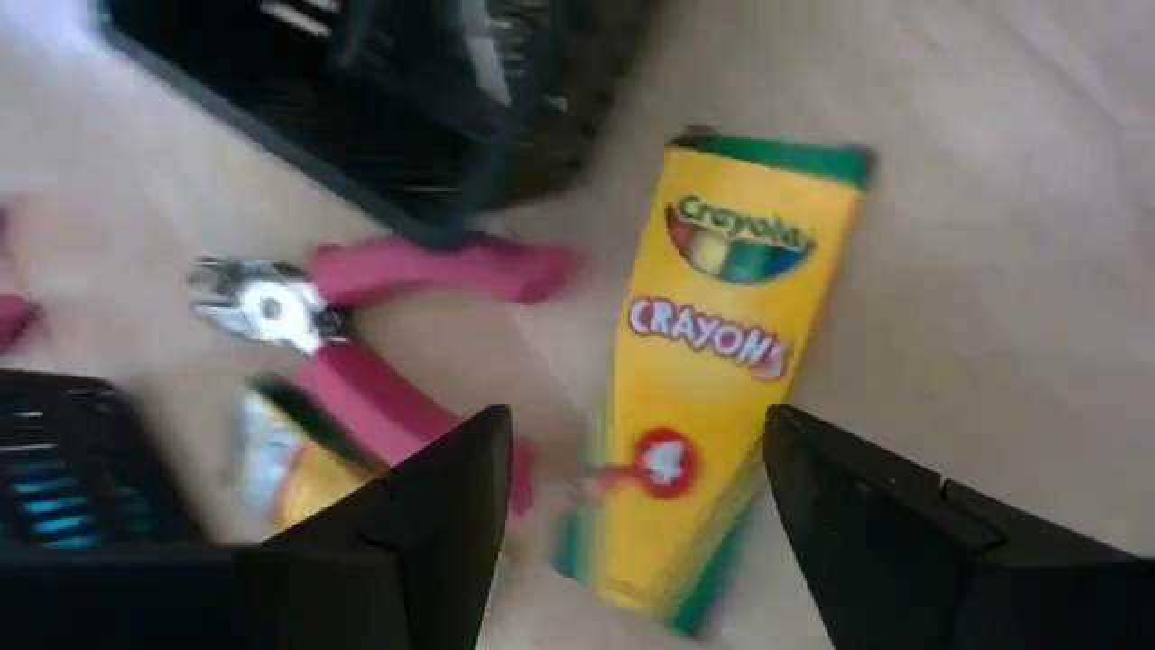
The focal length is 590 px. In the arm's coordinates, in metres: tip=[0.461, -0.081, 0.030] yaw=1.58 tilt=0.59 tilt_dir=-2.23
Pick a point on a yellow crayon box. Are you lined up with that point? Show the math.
Yellow crayon box: pixel (722, 381)
Going straight down, the gripper lands at: (673, 413)
Offset right in the image ≈ 0.010 m
Offset up in the image ≈ 0.007 m
Image right, in the arm's axes = (cos(yaw), sin(yaw)) = (cos(1.58), sin(1.58)) = (-0.009, 1.000)
Image up, in the arm's axes = (-sin(yaw), cos(yaw)) = (-1.000, -0.009)
Move = offset right · image right + offset up · image up = 0.010 · (-0.009, 1.000) + 0.007 · (-1.000, -0.009) = (-0.007, 0.010) m
New position = tip + move = (0.461, -0.081) + (-0.007, 0.010) = (0.454, -0.071) m
Distance to move = √((-0.007)² + 0.010²) = 0.012 m
Lined up (within 0.02 m)? 0.012 < 0.02, so yes
